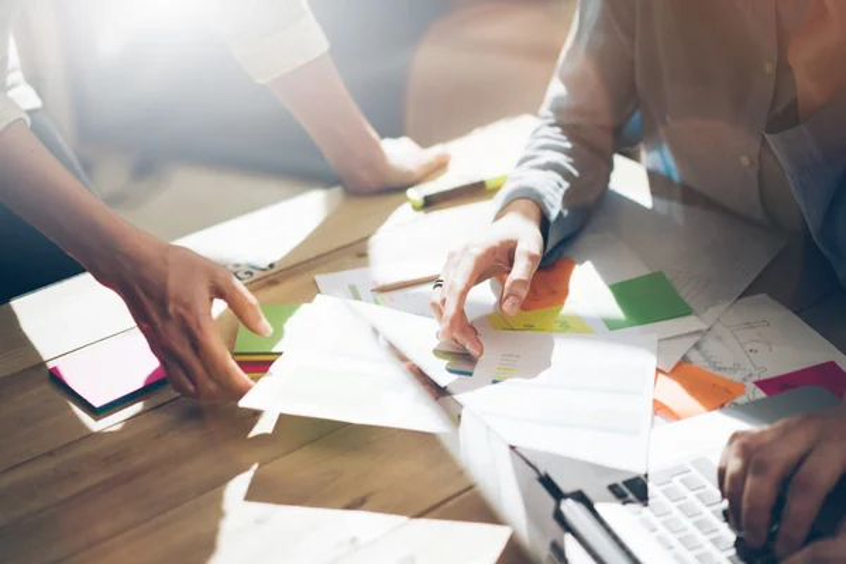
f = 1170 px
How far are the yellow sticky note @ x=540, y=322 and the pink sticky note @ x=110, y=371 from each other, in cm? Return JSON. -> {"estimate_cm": 37.9}
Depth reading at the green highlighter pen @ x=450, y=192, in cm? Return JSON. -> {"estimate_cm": 125.7}
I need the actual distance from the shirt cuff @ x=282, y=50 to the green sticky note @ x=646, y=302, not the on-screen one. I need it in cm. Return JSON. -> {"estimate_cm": 53.9}
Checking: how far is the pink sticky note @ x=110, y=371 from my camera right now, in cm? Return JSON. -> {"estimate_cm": 102.8}
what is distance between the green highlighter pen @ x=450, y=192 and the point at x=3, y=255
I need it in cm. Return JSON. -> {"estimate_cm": 52.3}
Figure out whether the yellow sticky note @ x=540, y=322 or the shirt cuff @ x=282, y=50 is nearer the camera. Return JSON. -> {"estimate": "yellow sticky note"}
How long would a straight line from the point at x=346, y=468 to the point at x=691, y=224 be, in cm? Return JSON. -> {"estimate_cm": 43.1}
